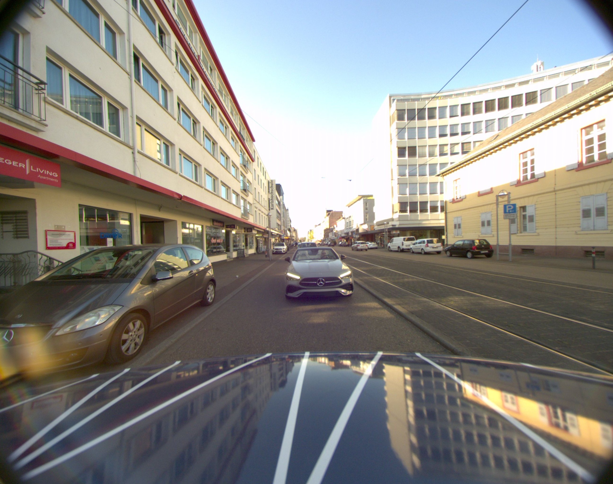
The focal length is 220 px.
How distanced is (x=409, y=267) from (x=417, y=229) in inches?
1058

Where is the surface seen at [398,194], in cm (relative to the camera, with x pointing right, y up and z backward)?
(1578, 862, -3740)

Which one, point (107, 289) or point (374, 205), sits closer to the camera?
point (107, 289)

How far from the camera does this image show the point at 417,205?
37225 millimetres

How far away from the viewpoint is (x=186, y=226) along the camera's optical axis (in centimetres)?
1422

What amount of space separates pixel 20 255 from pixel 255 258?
59.2ft

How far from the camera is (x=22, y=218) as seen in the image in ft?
16.8

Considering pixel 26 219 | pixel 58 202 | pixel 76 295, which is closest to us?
pixel 76 295

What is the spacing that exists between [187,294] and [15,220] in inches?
188

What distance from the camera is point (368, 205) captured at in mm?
57483

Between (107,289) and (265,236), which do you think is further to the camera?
(265,236)

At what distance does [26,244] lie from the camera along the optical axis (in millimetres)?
5161

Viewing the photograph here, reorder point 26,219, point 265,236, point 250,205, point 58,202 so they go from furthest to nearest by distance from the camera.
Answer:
point 265,236 → point 250,205 → point 58,202 → point 26,219

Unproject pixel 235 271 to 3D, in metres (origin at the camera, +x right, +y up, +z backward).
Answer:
(-4.34, -1.63, -12.95)

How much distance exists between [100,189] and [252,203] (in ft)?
75.5

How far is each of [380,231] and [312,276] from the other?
38157 millimetres

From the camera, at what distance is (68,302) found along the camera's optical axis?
9.09ft

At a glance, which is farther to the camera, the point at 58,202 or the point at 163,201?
the point at 163,201

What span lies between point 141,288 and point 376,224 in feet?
160

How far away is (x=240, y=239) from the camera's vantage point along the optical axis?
23209mm

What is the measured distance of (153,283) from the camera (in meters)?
3.49

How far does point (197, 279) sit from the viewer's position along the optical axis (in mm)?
4886

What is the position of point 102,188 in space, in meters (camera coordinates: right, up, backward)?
(-5.89, 1.60, -6.18)
